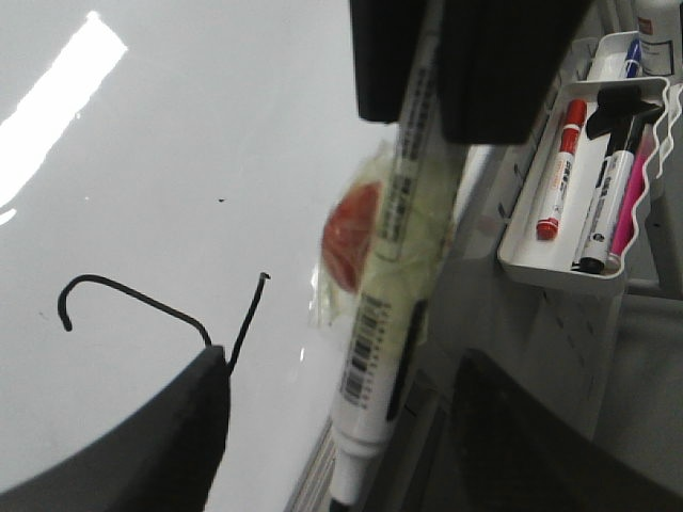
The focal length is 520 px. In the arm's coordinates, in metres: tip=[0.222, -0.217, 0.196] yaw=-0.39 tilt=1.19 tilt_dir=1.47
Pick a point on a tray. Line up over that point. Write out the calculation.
Tray: at (534, 267)
Where the gripper would land: (340, 384)
Offset right in the picture ≈ 0.012 m
Offset up in the picture ≈ 0.186 m
Picture right, in the arm's axes = (cos(yaw), sin(yaw)) = (cos(-0.39), sin(-0.39)) = (0.925, -0.380)
Picture up, in the arm's axes = (-sin(yaw), cos(yaw)) = (0.380, 0.925)
Move = offset right * picture right + offset up * picture up = 0.012 * (0.925, -0.380) + 0.186 * (0.380, 0.925) = (0.082, 0.167) m
New position = tip + move = (0.222, -0.217) + (0.082, 0.167) = (0.304, -0.050) m
Distance to move = sqrt(0.082^2 + 0.167^2) = 0.186 m
Lined up before moving (within 0.02 m)? 0.186 >= 0.02, so no
